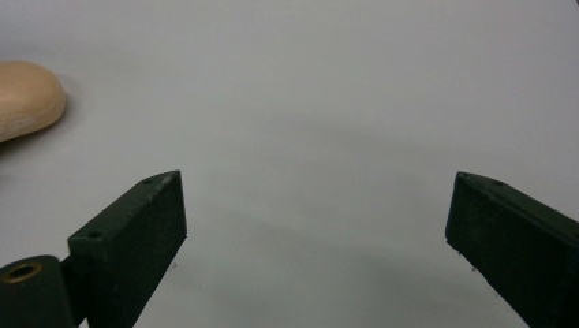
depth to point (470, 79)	187 millimetres.
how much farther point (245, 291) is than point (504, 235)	44 millimetres.
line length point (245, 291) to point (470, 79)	183 millimetres.
